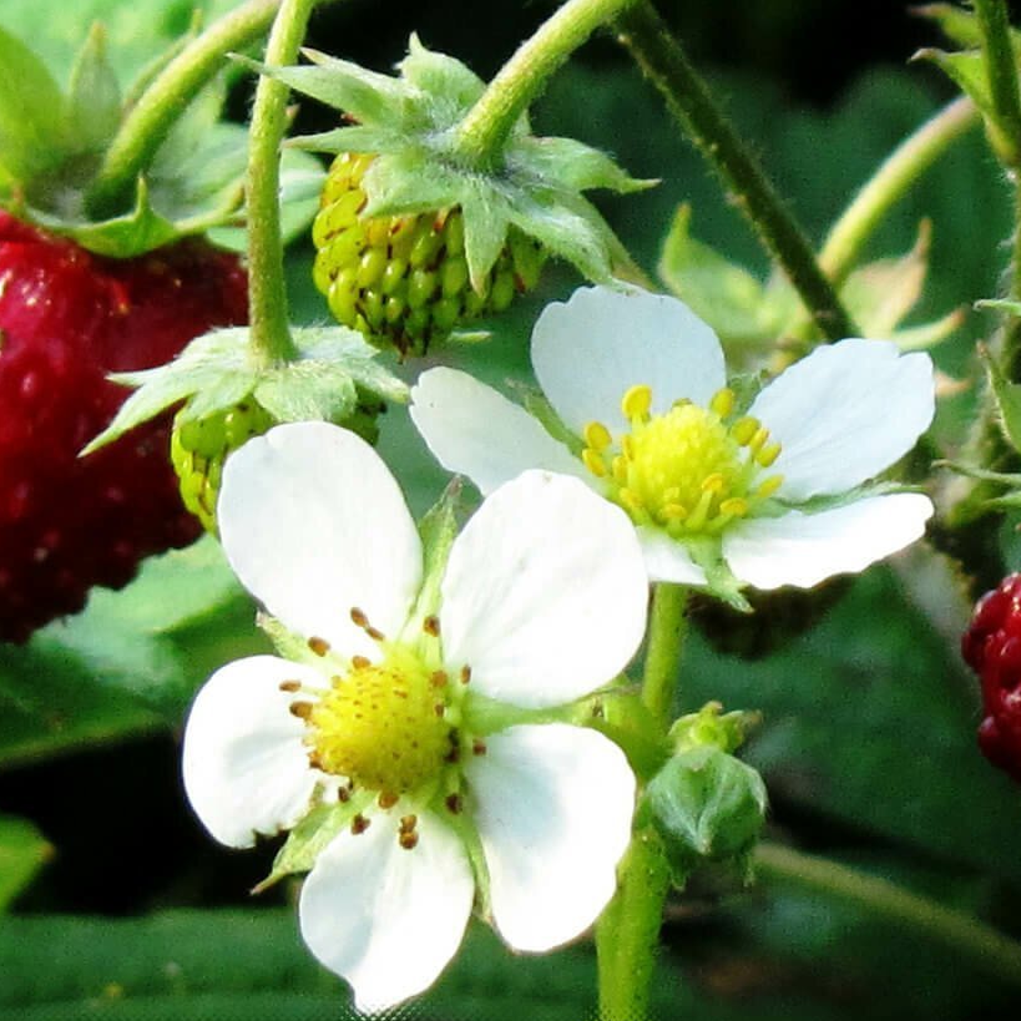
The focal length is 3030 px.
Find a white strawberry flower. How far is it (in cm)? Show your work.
Location: (420, 706)
Edges: (358, 436), (456, 949)
Size in the image = sqrt((456 - 358)^2 + (949 - 436)^2) = 522 px
Physical size: about 1.5 cm
Depth = focal length * physical size / size in the image = 3030 * 1.5 / 522 = 8.7 cm
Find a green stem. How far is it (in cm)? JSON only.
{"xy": [261, 18], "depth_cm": 9.7}
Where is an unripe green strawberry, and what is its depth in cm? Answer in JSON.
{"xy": [405, 266], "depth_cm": 9.1}
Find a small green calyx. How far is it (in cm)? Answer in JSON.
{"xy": [74, 143], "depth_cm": 10.5}
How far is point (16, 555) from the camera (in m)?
0.104
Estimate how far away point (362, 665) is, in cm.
8.8
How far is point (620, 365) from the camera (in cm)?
9.8
